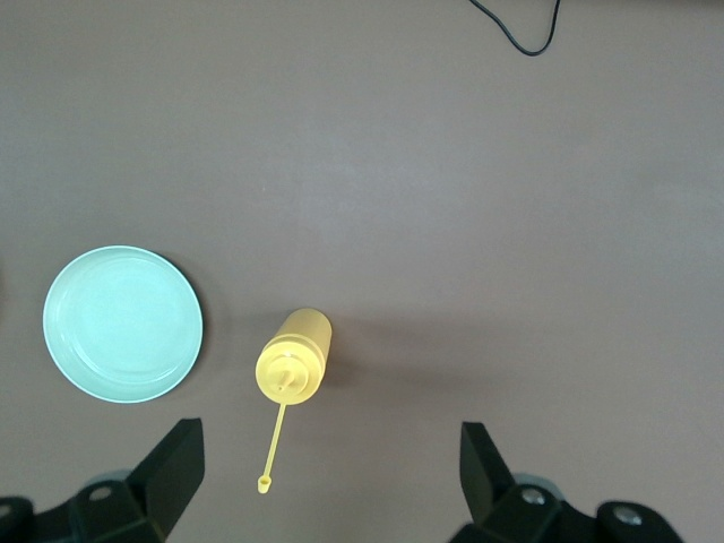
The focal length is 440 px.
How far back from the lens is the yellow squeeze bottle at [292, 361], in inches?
The camera is 15.3 in from the yellow squeeze bottle at [292, 361].

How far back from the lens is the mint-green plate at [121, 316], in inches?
The camera is 22.0 in from the mint-green plate at [121, 316].

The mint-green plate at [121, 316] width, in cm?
Close to 19.9 cm.

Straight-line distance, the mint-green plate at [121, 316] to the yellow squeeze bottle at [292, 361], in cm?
It's about 30.1 cm.

